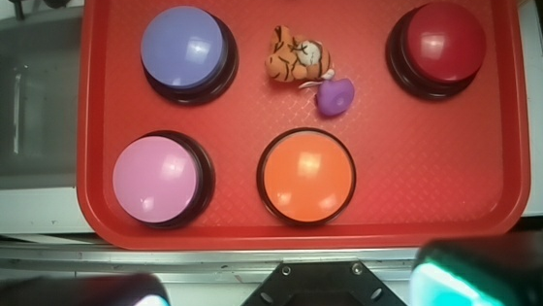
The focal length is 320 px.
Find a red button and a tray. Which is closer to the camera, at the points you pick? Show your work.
Red button: pixel (444, 50), depth ≈ 25.8 cm
Tray: pixel (442, 167), depth ≈ 29.2 cm
Comparison: 25.8 < 29.2
Closer to the camera: red button
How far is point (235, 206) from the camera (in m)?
0.289
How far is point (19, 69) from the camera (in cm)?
29.3
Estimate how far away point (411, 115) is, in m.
0.293
